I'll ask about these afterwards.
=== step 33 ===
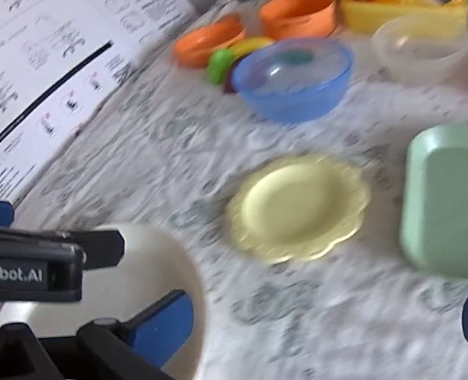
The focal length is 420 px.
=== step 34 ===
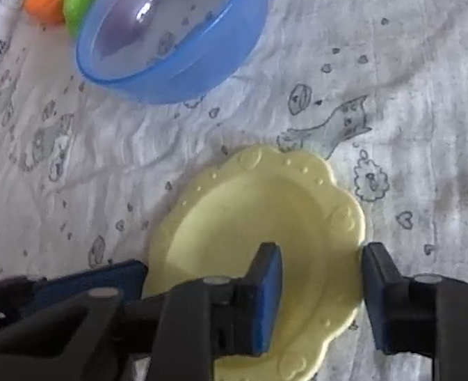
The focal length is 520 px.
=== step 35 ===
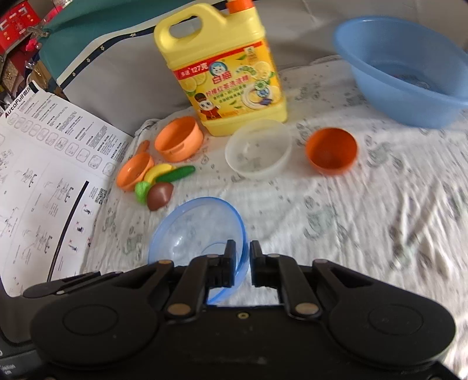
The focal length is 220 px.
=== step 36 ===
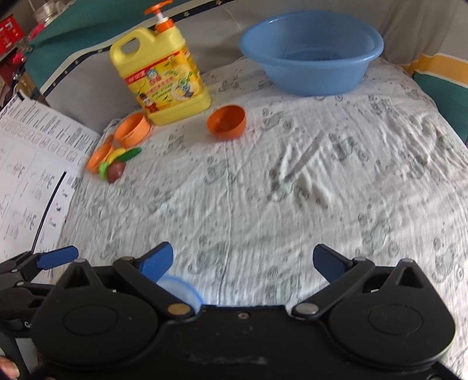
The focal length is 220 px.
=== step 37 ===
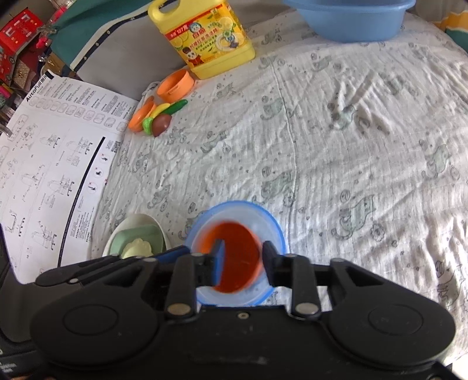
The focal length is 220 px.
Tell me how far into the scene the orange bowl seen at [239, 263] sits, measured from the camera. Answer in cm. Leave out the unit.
14.9
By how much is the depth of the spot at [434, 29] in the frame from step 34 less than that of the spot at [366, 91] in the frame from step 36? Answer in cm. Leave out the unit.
12.9
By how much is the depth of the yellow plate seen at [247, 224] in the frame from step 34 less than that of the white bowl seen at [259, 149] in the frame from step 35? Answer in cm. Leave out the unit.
14.6
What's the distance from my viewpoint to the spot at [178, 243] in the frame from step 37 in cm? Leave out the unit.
27.7
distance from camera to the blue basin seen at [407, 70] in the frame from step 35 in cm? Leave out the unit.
29.5
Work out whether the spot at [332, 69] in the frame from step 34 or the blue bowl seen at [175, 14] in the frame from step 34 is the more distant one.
blue bowl seen at [175, 14] in the frame from step 34
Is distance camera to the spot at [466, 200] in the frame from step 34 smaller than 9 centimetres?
No.
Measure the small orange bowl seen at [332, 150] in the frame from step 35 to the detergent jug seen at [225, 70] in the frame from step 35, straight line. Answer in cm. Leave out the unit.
18.3
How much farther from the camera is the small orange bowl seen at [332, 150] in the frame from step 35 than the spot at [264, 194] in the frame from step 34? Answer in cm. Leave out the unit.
8.8
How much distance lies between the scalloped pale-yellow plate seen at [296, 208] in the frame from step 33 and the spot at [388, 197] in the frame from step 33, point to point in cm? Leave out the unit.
6.5
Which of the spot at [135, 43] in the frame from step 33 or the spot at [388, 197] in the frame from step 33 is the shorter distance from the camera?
spot at [388, 197] in the frame from step 33
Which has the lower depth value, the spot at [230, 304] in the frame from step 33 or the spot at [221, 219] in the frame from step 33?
spot at [230, 304] in the frame from step 33
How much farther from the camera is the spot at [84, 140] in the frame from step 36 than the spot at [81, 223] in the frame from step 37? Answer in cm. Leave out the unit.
16.1
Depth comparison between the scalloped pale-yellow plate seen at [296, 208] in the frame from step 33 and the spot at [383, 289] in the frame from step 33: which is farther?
scalloped pale-yellow plate seen at [296, 208] in the frame from step 33
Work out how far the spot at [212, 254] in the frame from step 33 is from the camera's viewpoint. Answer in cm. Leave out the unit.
29.1
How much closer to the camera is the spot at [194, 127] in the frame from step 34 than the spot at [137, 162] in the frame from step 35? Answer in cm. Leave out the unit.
18.8
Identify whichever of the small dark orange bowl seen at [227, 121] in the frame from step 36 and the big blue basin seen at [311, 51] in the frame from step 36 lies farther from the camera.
big blue basin
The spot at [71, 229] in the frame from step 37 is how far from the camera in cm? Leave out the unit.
42.4
